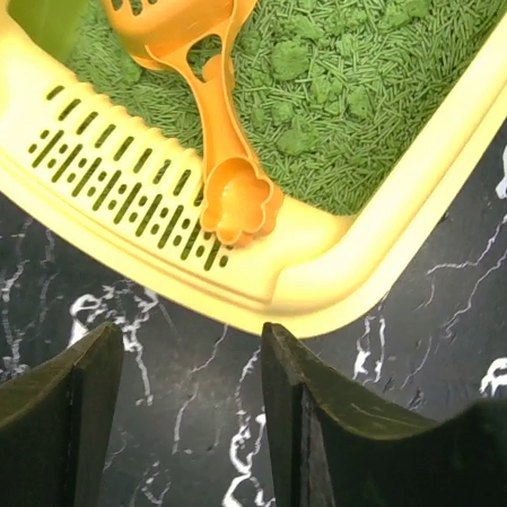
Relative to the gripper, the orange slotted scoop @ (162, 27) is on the left.
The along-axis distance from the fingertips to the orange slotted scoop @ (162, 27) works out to 20.2 centimetres.
